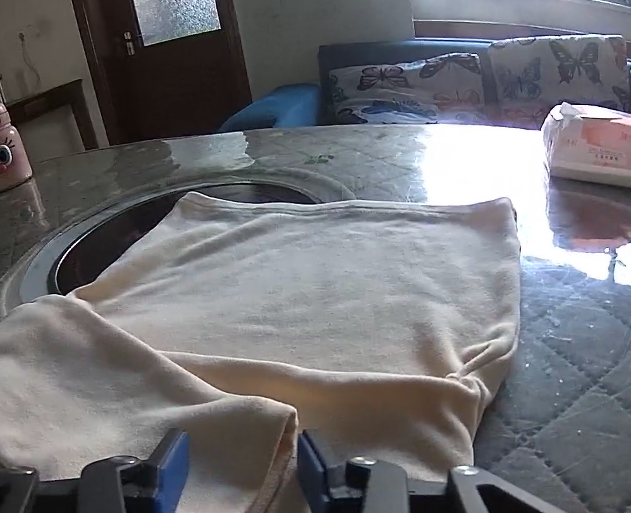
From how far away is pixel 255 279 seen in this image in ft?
0.963

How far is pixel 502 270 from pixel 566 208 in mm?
149

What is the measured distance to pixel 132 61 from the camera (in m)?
2.331

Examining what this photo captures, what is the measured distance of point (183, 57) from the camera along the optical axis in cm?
227.2

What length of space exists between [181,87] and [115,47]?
0.488 m

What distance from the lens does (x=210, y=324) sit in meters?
0.251

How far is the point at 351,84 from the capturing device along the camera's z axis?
5.858 ft

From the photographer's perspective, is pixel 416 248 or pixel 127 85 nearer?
pixel 416 248

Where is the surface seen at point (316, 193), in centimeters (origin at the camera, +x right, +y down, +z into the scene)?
(0.2, -5.7, 42.2)

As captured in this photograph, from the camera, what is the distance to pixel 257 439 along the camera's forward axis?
0.460 ft

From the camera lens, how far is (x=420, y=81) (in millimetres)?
1711

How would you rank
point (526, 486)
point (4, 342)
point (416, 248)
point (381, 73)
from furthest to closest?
point (381, 73) > point (416, 248) > point (4, 342) > point (526, 486)

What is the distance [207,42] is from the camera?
86.85 inches

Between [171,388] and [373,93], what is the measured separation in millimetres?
1754

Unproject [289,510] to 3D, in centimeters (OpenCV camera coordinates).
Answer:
(-0.6, 7.8, 13.0)

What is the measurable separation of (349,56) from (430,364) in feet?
6.126

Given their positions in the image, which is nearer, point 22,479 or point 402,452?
point 22,479

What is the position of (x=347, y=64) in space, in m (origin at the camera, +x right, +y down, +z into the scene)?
(0.154, -0.804, 1.854)

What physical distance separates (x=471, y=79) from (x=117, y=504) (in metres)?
1.890

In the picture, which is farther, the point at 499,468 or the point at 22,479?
the point at 499,468

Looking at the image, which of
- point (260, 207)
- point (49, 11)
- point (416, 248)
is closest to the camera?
point (416, 248)

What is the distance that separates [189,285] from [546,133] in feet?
1.277

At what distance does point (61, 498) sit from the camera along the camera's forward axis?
0.071m
